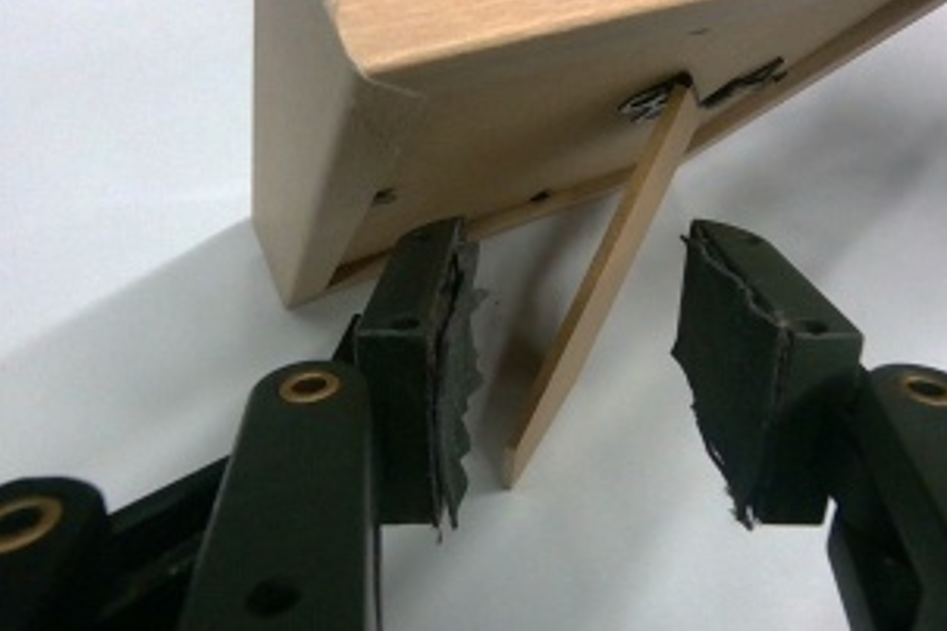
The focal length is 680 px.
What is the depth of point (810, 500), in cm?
8.0
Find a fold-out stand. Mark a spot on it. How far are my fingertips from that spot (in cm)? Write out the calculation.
Where the fingertips would meet: at (572, 300), depth ≈ 11.4 cm
Fold-out stand: at (669, 142), depth ≈ 11.4 cm
Ahead = object depth - fingertip depth = 11.4 - 11.4 = 0.0 cm
Right of the fingertips ≈ 1.6 cm
Down from the fingertips ≈ -2.6 cm
Straight-line distance = √(ahead² + right² + down²) = √(0.0² + 1.6² + (-2.6)²) = 3.1 cm
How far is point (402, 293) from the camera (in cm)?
8.0
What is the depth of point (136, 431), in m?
0.14
